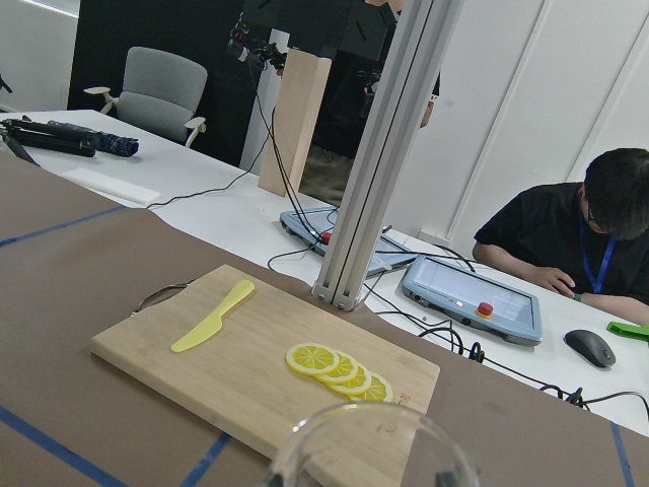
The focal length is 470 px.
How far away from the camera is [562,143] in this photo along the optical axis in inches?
88.32

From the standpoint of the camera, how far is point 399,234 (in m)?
1.32

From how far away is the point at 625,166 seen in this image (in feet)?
4.08

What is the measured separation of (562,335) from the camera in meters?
1.04

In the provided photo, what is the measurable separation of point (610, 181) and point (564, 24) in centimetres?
120.3

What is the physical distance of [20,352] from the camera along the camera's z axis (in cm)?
45.2

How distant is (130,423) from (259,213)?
2.699 feet

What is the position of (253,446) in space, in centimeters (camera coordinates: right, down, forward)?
(-6.5, 18.5, 42.2)

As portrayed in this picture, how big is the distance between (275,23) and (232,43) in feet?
0.80

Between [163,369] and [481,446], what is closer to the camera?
[163,369]

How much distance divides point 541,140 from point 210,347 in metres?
2.20

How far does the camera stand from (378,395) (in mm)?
503

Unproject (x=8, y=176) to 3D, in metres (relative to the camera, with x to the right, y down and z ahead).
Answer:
(-0.531, -0.110, 0.783)

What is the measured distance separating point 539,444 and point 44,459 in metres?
0.50

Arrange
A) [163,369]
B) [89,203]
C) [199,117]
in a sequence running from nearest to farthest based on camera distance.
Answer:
[163,369] < [89,203] < [199,117]

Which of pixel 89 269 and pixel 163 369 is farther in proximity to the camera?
pixel 89 269

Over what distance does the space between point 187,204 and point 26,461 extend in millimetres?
825

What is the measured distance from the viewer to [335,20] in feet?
3.84

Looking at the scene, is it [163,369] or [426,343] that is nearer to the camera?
[163,369]

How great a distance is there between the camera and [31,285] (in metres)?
0.55

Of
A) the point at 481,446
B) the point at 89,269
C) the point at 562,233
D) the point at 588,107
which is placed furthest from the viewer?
the point at 588,107

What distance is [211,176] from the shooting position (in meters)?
1.36

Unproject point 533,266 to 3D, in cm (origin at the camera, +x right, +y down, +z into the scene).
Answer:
(65.5, 7.7, 147.6)
